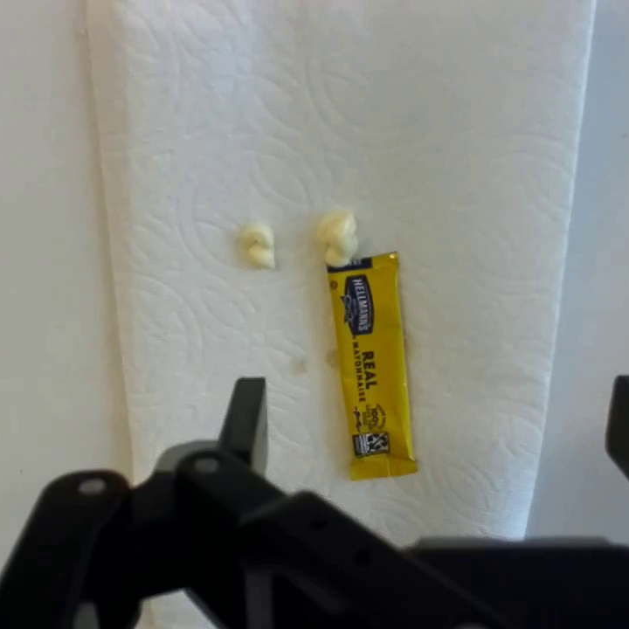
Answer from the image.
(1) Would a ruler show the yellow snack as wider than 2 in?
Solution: nope
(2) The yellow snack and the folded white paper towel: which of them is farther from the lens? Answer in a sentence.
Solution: The more distant is the yellow snack.
